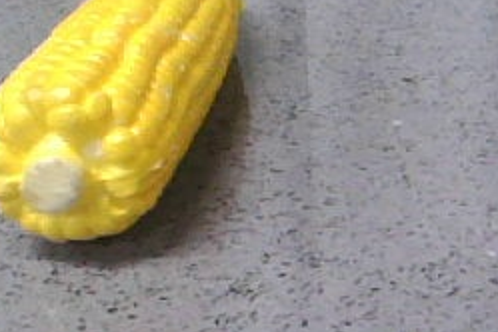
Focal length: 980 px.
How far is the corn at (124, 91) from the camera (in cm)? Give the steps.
Physical span ≈ 4.7 cm
Edges: (41, 44), (195, 132)
Apparent span = √((195 − 41)² + (132 − 44)²) = 177 px
Depth = focal length × physical span / apparent span = 980 × 4.7 / 177 = 26.0 cm
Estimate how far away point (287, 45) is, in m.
0.388
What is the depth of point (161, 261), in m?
0.261
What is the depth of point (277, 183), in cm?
29.5
